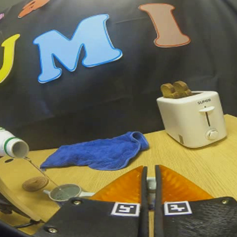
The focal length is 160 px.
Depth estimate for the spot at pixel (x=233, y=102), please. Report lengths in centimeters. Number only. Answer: 50.2
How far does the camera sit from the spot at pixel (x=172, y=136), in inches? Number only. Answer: 19.2
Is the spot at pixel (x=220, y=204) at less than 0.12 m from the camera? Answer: yep
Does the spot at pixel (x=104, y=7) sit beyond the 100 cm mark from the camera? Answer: nope
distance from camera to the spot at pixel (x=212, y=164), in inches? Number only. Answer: 10.5
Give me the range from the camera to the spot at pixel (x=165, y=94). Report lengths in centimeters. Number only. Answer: 46.3
